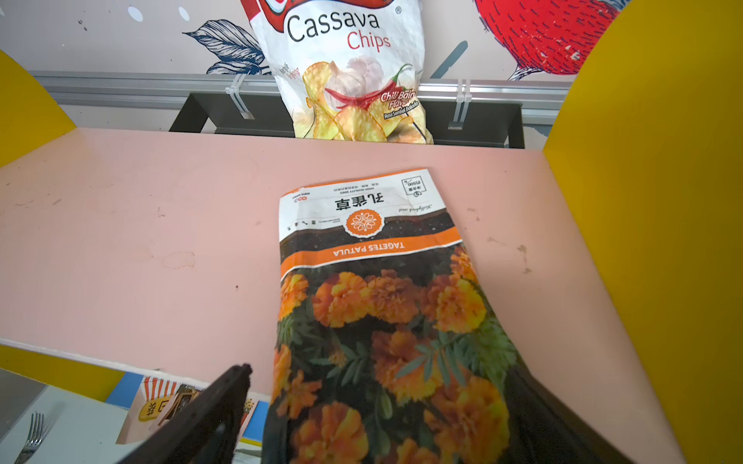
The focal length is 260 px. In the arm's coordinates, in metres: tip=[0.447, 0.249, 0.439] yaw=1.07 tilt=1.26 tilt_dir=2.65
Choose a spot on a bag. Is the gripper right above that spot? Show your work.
Bag: pixel (396, 353)
Where the gripper would land: (374, 390)
Gap right in the image: about 0.010 m
Gap up in the image: about 0.013 m
Image right, in the arm's axes = (cos(yaw), sin(yaw)) = (cos(1.07), sin(1.07)) = (0.480, 0.877)
Image up, in the arm's axes = (-sin(yaw), cos(yaw)) = (-0.877, 0.480)
Move = gap right * image right + gap up * image up = 0.010 * (0.480, 0.877) + 0.013 * (-0.877, 0.480) = (-0.007, 0.015) m
Goal = tip + move = (0.447, 0.249) + (-0.007, 0.015) = (0.440, 0.264) m
Length of the move = sqrt((-0.007)^2 + 0.015^2) = 0.017 m
Lined up (within 0.02 m)? 0.017 < 0.02, so yes
